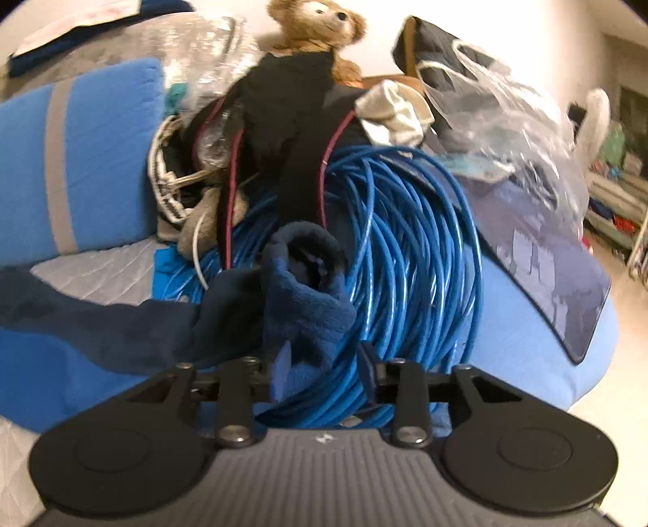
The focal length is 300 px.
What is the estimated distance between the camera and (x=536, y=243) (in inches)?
10.07

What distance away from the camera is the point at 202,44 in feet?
1.497

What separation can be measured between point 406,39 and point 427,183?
1.899 ft

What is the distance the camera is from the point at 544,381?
0.588 ft

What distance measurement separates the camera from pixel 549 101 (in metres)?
0.386

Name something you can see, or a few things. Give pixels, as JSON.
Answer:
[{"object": "navy fleece sleeve cuff", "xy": [307, 283]}]

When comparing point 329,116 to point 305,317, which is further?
point 329,116

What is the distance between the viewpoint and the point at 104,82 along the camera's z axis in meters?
0.330

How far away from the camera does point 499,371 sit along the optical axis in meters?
0.180

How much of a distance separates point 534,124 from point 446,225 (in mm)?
389

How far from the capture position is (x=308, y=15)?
50.0 centimetres

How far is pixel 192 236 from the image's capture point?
360 millimetres

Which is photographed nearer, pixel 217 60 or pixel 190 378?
pixel 190 378

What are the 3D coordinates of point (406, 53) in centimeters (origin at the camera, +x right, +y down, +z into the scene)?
(19.1, -51.5, 55.5)

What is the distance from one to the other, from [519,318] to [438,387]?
0.546ft

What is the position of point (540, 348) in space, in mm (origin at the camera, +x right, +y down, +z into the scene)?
(172, 59, 192)

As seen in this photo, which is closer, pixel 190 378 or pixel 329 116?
pixel 190 378

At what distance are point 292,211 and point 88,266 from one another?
0.340 m
